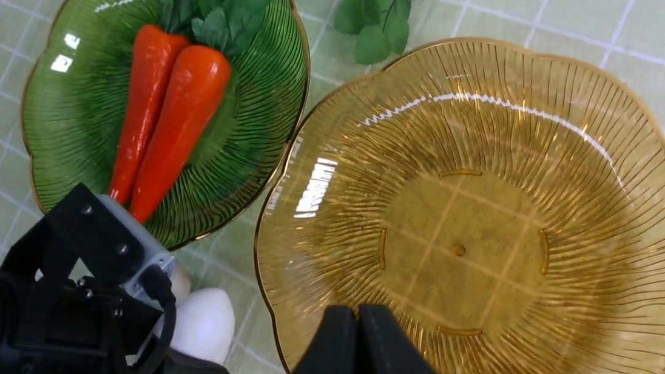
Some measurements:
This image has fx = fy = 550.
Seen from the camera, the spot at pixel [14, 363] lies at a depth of 264 millimetres.
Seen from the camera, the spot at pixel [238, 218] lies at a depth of 410 millimetres.
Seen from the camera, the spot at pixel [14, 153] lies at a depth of 505 millimetres.
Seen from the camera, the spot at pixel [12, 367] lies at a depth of 264 millimetres.
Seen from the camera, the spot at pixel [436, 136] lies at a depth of 369 millimetres.
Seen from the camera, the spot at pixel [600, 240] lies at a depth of 323 millimetres.
